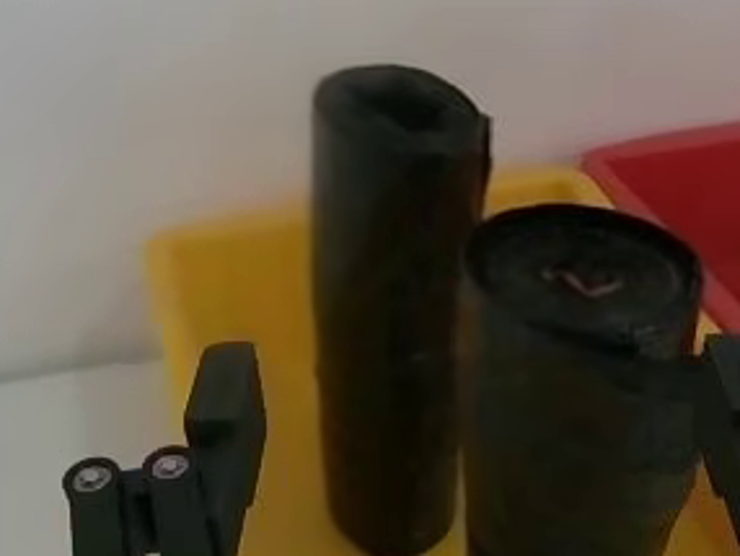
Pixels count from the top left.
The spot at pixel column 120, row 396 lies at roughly 0.41 metres from the camera.
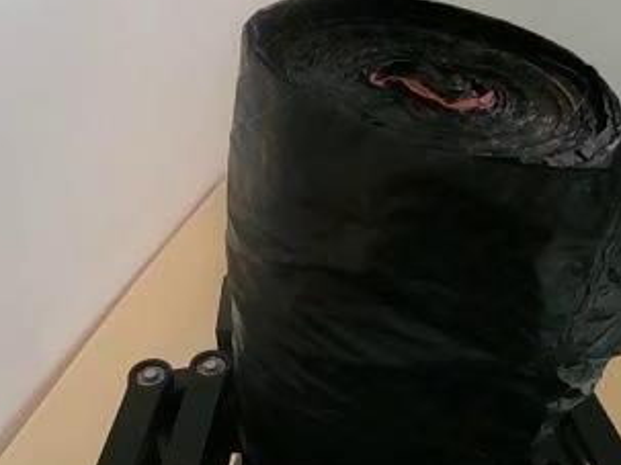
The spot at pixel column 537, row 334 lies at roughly 0.10 metres from the camera.
